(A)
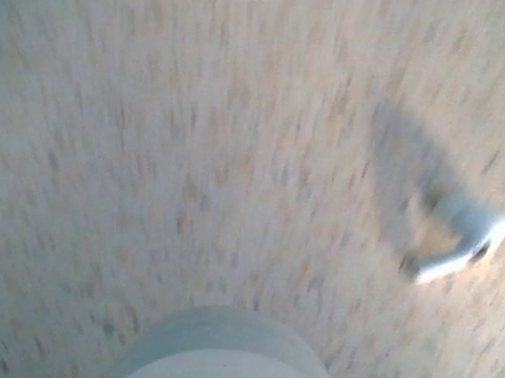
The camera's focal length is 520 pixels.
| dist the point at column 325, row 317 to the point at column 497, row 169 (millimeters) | 79 |
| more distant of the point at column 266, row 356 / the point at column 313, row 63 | point at column 313, row 63 |
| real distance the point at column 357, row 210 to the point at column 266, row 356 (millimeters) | 122 |
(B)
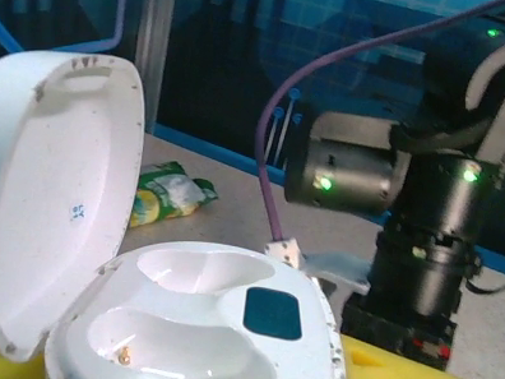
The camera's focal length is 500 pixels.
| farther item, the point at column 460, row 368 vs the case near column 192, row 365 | point at column 460, row 368 |
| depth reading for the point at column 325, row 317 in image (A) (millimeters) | 175 |
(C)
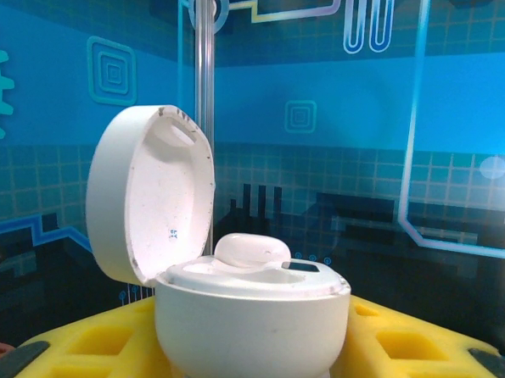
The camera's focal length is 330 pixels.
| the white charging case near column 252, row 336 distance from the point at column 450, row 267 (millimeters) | 775 |
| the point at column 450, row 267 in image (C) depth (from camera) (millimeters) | 693 |
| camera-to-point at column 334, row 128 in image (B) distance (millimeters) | 299 |
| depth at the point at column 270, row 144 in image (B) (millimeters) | 872 |
